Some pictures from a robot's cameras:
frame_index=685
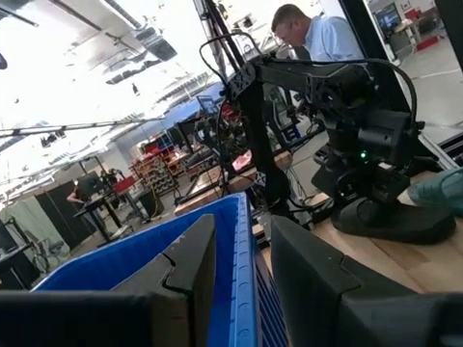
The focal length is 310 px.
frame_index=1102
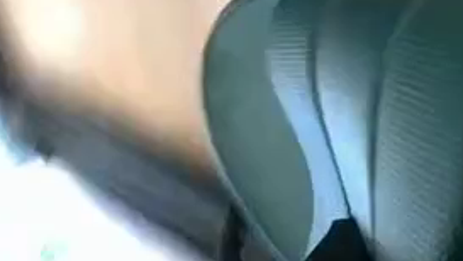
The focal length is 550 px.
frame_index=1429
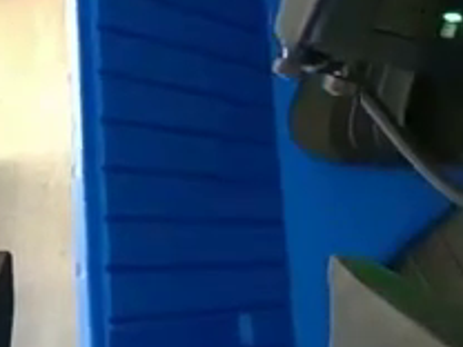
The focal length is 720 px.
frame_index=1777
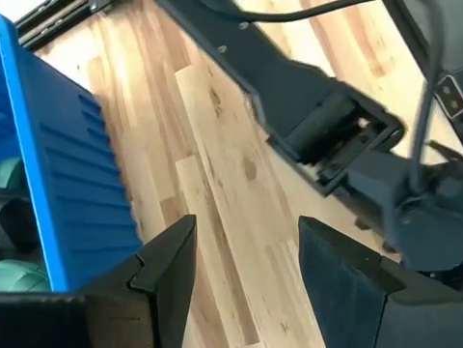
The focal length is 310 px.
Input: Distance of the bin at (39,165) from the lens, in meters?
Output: 0.32
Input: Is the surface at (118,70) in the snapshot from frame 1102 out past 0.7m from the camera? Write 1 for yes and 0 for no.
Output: 0
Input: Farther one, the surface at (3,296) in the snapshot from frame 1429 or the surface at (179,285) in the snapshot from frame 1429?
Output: surface at (179,285) in the snapshot from frame 1429
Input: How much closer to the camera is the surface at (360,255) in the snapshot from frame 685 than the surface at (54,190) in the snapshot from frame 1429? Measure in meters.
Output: 1.81
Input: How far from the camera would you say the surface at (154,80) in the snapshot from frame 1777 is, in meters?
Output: 0.53
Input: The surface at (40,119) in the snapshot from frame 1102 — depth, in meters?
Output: 0.49
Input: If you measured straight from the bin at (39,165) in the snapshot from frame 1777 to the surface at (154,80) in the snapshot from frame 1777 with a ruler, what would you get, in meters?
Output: 0.27
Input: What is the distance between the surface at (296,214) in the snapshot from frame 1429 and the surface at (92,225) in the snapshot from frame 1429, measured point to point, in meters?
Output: 0.18
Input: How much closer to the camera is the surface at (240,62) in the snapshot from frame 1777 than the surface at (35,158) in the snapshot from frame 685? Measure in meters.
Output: 5.34
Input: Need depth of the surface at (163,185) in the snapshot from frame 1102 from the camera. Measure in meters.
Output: 0.37
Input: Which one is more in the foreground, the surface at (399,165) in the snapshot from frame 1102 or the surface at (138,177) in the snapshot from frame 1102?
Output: surface at (399,165) in the snapshot from frame 1102
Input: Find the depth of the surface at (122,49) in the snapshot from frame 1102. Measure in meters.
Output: 0.34
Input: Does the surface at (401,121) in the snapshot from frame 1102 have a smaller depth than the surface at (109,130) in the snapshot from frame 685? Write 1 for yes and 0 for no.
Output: 1
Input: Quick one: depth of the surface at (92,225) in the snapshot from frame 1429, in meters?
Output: 0.47
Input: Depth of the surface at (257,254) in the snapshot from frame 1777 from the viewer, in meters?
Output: 0.43
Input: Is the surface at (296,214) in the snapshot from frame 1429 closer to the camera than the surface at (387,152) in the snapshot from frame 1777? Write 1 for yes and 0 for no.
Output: 0
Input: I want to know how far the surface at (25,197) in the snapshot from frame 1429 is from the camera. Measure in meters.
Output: 2.53
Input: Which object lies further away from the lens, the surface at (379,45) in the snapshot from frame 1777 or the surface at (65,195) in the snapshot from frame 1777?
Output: surface at (379,45) in the snapshot from frame 1777
